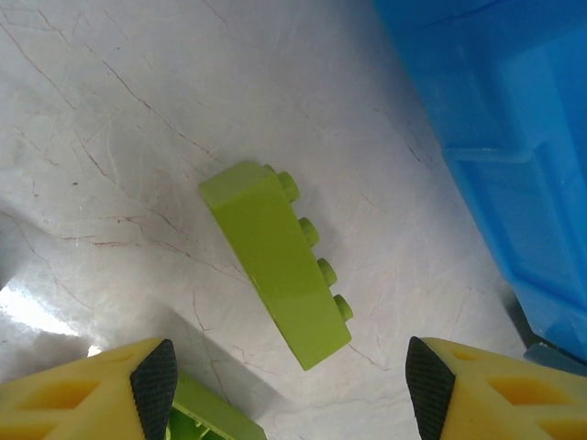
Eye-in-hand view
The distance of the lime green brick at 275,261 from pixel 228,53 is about 66mm.
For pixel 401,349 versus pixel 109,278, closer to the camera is pixel 109,278.
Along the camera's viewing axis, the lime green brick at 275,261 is 101mm out.
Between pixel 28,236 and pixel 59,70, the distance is 48mm.
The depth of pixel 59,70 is 97mm.
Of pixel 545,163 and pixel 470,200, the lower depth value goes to pixel 545,163.
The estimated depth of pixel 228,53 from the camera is 111mm.
